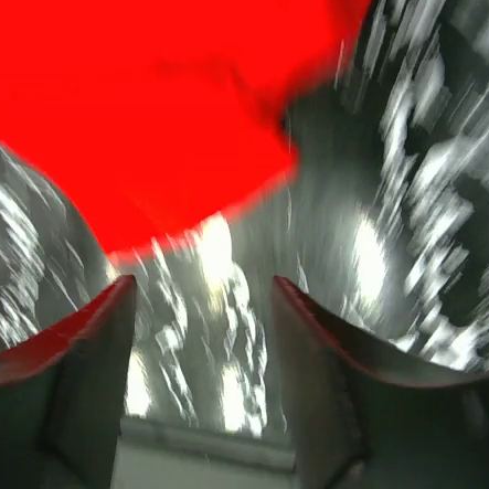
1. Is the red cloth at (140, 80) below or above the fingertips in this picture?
above
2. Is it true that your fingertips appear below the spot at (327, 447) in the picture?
no
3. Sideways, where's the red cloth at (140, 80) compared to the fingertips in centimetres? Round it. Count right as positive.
-4
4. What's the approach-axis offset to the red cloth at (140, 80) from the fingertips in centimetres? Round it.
16
